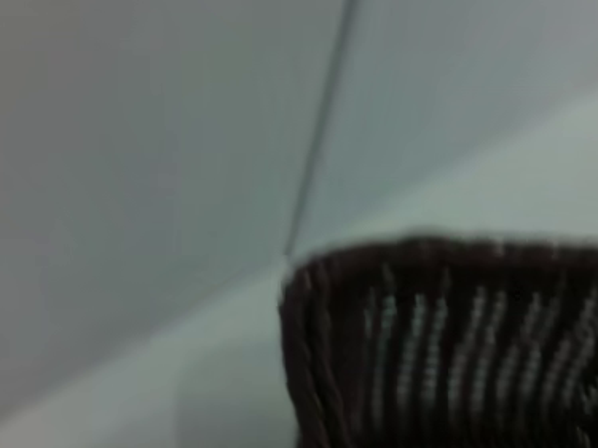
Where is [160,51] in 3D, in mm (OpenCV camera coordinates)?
(-52, -65, 364)

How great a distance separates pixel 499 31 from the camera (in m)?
0.538

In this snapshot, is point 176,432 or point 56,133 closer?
point 56,133

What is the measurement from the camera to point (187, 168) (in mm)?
430

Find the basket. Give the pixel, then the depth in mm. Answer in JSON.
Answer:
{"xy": [507, 437], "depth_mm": 527}

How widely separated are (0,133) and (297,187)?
20.0cm

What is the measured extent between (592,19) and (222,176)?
11.08 inches

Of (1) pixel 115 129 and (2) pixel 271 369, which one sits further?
(2) pixel 271 369

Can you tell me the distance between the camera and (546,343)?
0.493m

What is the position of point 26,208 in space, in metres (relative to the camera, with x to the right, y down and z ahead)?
(-0.106, -0.006, 0.372)

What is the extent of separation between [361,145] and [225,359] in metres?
0.137

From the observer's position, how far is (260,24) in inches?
15.55

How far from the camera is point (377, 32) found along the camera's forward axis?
0.458m

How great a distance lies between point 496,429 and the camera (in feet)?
1.726

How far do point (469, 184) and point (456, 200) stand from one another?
0.73 inches

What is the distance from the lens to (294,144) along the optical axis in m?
0.476

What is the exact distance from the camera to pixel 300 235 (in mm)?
543
